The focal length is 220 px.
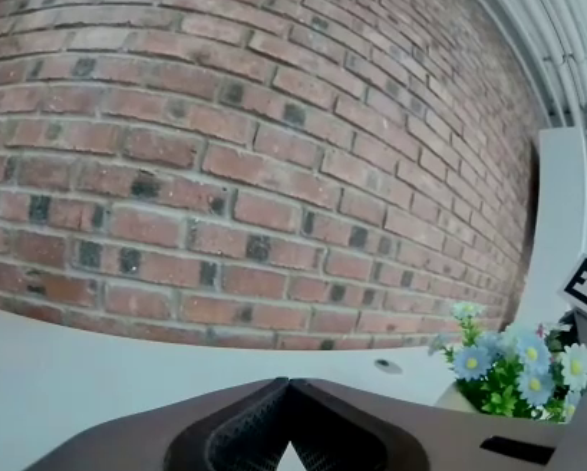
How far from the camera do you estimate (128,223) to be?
0.899ft

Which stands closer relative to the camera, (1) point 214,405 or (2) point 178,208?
(1) point 214,405

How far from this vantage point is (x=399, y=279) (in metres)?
0.480

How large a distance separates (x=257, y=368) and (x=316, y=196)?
300 mm

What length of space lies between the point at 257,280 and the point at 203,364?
0.514 feet

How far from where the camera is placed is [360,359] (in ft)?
1.216

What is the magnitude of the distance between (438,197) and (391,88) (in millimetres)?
287

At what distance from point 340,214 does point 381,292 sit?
0.668 ft

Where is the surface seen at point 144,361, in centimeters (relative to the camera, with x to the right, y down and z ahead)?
(-20.1, 16.2, 22.2)

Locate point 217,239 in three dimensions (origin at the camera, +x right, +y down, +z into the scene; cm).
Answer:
(-11.7, 0.4, 32.5)

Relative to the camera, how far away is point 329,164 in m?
0.391

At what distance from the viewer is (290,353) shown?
34.7 cm

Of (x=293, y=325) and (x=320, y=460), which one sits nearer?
(x=320, y=460)

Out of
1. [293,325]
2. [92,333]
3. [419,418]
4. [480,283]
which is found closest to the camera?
[419,418]

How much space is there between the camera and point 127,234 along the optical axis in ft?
0.897

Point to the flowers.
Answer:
(518,368)

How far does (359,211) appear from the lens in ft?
1.384

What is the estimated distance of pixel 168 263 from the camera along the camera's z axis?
29.8 cm
